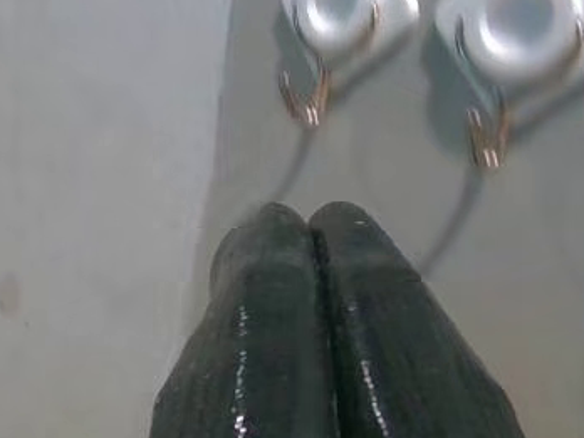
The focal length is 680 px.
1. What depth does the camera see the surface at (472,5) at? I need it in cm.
The depth is 17.6 cm.
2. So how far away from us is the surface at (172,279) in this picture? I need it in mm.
I'd say 270 mm.
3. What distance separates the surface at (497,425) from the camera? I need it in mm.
63 mm from the camera.
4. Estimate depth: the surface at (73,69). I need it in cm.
The surface at (73,69) sits about 30.3 cm away.
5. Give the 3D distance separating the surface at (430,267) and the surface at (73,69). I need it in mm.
Approximately 196 mm.
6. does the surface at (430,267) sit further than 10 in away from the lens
No.
